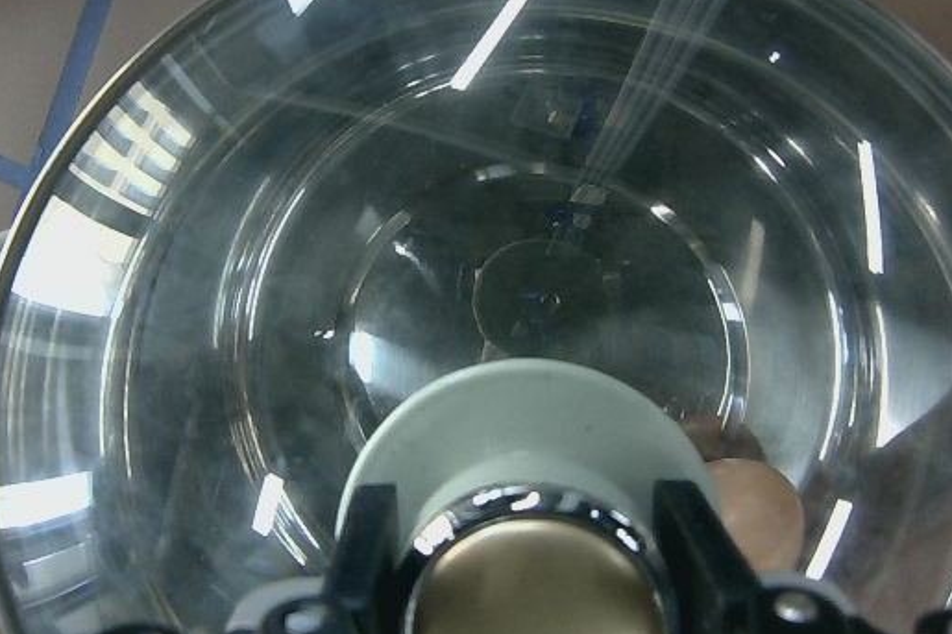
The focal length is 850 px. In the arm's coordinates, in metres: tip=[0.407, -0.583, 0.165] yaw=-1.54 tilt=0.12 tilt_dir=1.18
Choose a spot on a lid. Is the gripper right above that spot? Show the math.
Lid: pixel (609, 139)
Where the gripper would land: (523, 529)
Offset right in the image ~ 0.022 m
Offset up in the image ~ 0.077 m
Image right, in the arm's axes = (cos(yaw), sin(yaw)) = (cos(-1.54), sin(-1.54)) = (0.031, -1.000)
Image up, in the arm's axes = (-sin(yaw), cos(yaw)) = (1.000, 0.031)
Move = offset right * image right + offset up * image up = 0.022 * (0.031, -1.000) + 0.077 * (1.000, 0.031) = (0.078, -0.020) m
Target = tip + move = (0.407, -0.583) + (0.078, -0.020) = (0.485, -0.603) m
Length of the move = sqrt(0.078**2 + (-0.020)**2) = 0.081 m
Lined up (within 0.02 m)? 0.081 >= 0.02, so no
